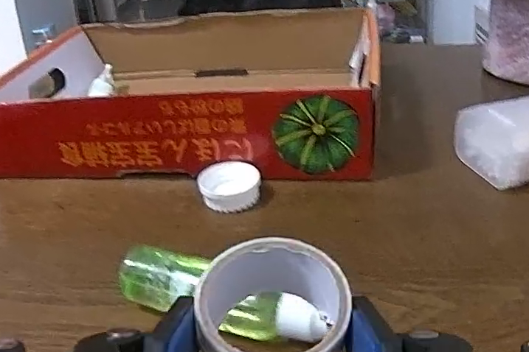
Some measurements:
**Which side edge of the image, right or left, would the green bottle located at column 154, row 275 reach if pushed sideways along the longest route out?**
right

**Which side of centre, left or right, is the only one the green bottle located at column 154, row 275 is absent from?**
right

